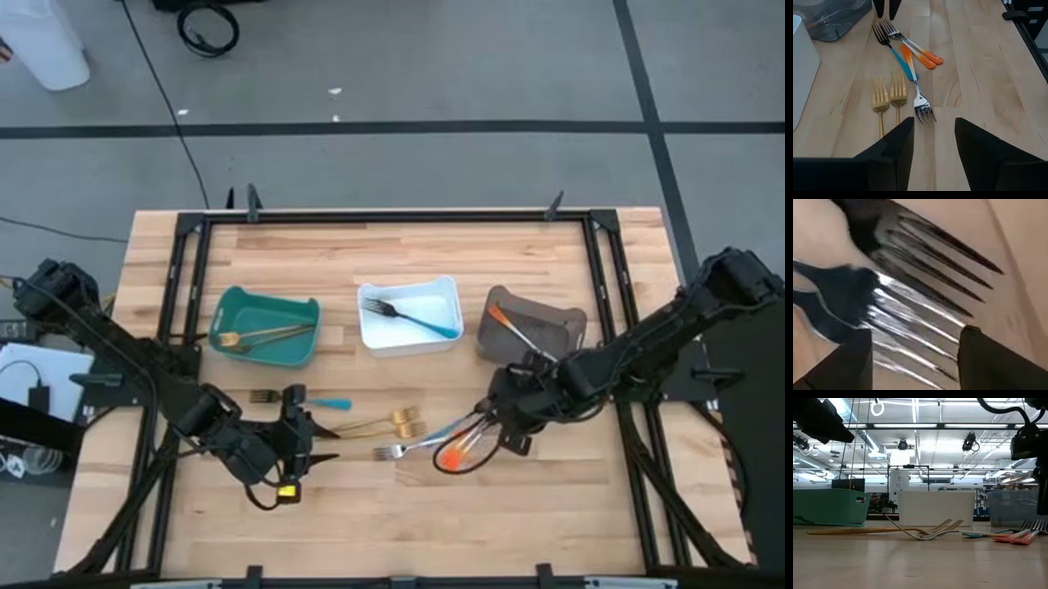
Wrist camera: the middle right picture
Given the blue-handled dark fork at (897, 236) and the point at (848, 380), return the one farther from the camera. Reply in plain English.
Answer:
That would be the blue-handled dark fork at (897, 236).
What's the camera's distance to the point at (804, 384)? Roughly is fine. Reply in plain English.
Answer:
It's roughly 7 cm from the lens.
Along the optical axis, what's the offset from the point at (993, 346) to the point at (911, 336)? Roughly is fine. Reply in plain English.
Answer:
The point at (911, 336) is 4 cm farther back.
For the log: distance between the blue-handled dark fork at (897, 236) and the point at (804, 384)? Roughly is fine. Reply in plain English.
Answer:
Close to 8 cm.
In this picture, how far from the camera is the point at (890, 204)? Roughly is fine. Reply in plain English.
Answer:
Looks like 14 cm.
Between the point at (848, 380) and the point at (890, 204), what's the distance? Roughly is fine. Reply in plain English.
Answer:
Best guess: 8 cm.
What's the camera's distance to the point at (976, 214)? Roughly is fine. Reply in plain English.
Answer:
Roughly 14 cm.
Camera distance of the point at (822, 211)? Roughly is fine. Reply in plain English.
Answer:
I'd estimate 14 cm.
